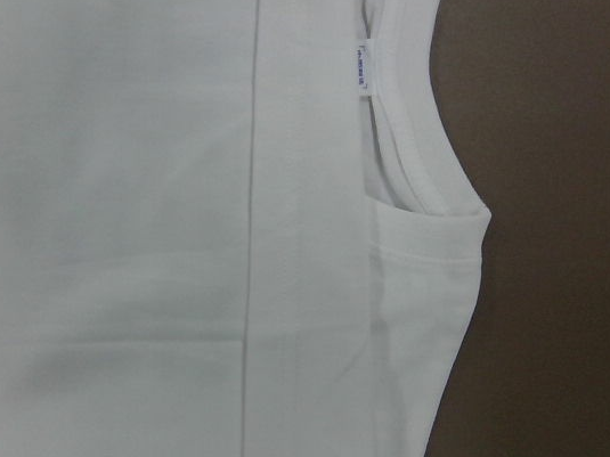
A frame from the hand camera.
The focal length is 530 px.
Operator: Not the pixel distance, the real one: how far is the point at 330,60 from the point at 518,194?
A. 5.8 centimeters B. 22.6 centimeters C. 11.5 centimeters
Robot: C
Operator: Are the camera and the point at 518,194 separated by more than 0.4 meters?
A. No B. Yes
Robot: A
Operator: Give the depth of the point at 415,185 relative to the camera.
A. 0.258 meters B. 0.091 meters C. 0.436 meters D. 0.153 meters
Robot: A
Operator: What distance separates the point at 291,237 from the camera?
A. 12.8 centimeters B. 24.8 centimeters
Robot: B
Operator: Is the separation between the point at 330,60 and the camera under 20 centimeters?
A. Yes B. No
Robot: B
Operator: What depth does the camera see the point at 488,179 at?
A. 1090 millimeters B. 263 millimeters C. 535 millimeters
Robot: B
